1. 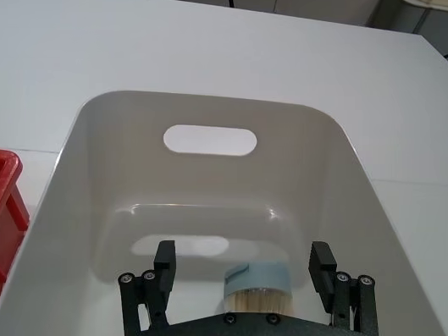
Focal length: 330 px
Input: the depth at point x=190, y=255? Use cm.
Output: 31.9
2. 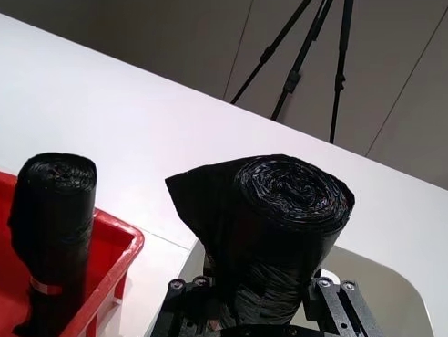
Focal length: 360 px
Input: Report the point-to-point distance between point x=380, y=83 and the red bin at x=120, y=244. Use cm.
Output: 257.3
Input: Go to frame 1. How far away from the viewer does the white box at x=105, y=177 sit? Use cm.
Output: 32.1
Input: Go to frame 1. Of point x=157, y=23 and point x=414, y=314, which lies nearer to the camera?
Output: point x=414, y=314
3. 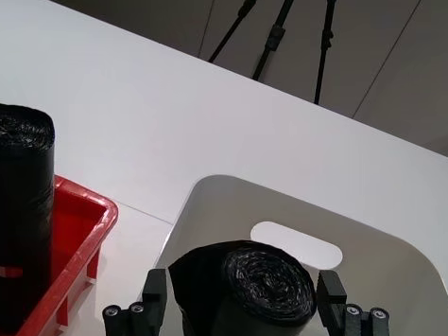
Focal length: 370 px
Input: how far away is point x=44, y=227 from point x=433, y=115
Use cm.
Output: 281.5
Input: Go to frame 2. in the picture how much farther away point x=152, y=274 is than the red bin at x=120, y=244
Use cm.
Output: 6.1
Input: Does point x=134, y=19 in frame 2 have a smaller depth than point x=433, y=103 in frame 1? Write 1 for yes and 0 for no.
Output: 0
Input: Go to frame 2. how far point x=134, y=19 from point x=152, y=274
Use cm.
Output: 247.6
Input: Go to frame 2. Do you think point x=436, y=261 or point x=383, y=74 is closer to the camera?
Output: point x=436, y=261
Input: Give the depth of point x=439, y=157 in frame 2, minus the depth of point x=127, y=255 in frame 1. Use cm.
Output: 223.4
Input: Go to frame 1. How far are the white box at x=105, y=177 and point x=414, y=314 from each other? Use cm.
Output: 26.9
